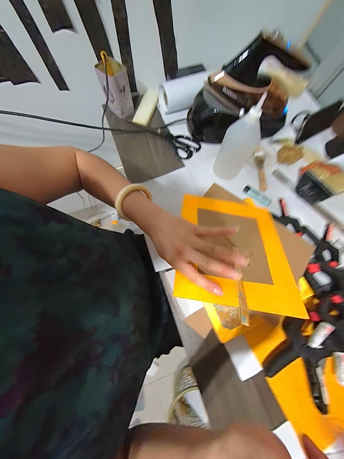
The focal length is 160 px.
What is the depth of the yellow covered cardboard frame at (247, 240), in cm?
30.0
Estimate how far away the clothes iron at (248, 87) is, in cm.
41.5
